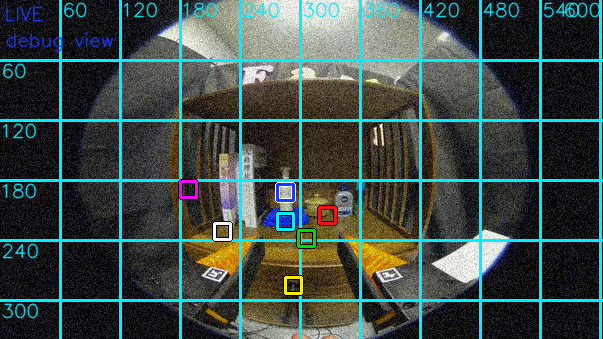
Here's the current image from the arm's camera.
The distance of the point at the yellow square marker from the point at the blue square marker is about 12 inches.
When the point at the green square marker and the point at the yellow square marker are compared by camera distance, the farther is the point at the green square marker.
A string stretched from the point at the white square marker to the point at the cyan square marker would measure 7 inches.
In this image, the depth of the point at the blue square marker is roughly 19 inches.
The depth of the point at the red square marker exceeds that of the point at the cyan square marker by 4 inches.
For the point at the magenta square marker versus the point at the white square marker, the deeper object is the point at the magenta square marker.
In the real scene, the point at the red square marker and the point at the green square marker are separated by 8 inches, point to point.
